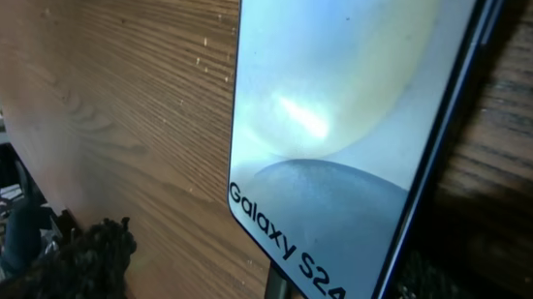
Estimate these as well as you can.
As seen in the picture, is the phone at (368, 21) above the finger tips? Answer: yes
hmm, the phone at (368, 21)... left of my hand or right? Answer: right
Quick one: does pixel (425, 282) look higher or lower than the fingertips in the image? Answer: lower
